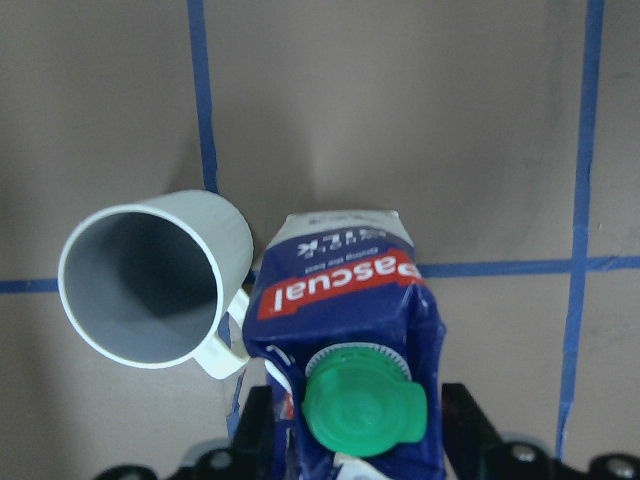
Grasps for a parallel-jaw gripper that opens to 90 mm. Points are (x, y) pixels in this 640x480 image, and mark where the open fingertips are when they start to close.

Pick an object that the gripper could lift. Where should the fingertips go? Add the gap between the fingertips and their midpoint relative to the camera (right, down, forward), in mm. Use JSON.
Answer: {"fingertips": [[195, 257], [264, 262]], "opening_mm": 38, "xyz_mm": [-50, 11, 252]}

